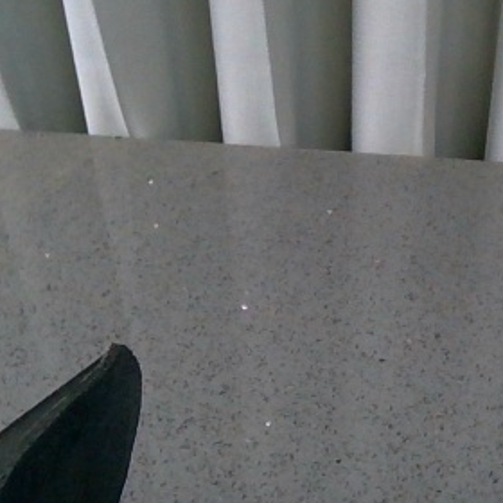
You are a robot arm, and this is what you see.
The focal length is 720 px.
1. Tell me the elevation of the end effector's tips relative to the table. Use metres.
0.234 m.
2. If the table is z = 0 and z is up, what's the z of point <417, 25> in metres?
0.130 m.
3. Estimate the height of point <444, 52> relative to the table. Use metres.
0.101 m.
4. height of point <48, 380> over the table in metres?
0.000 m.
